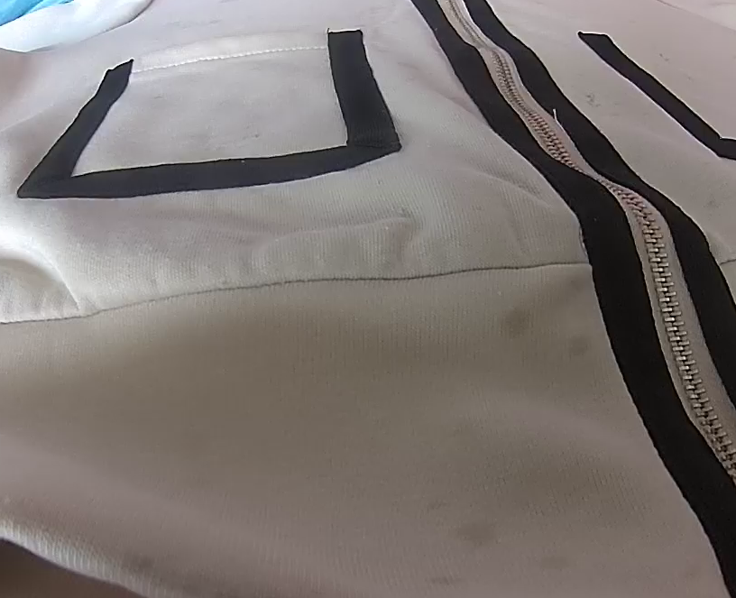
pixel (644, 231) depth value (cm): 11.6
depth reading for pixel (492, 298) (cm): 10.1
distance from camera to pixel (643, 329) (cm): 9.8
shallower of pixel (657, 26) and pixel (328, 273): pixel (328, 273)
